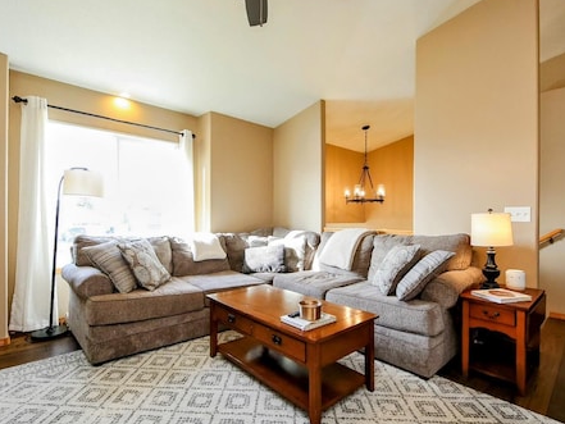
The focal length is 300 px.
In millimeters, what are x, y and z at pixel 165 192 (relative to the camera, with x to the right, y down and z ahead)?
(-1669, -268, 4268)

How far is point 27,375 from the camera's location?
2.16 m

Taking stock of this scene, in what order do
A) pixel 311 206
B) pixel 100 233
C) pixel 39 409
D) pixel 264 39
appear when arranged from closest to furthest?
pixel 39 409, pixel 264 39, pixel 100 233, pixel 311 206

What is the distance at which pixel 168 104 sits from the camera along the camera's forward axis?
412 cm

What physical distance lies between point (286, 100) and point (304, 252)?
2162 millimetres

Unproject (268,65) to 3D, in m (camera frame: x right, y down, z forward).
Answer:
(-0.17, -1.66, 3.49)

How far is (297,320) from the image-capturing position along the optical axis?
1.82 meters

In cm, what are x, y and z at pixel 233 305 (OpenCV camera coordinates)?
(-36, 69, 221)

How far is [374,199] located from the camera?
6.98 meters

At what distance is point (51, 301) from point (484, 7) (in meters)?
5.02

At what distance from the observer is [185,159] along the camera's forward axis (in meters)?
4.33

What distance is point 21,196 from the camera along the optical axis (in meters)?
3.02

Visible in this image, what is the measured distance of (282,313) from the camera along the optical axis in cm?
203

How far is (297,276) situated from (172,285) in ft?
4.33

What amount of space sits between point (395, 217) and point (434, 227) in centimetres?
381

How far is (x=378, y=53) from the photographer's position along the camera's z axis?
11.4ft

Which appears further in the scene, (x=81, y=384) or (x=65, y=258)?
(x=65, y=258)

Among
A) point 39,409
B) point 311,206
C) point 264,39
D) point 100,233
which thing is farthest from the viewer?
point 311,206

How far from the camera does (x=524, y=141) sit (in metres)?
2.64

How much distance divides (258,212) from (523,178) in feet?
11.0

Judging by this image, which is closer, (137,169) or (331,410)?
(331,410)

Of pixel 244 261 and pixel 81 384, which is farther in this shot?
pixel 244 261

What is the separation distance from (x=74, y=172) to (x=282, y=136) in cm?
305
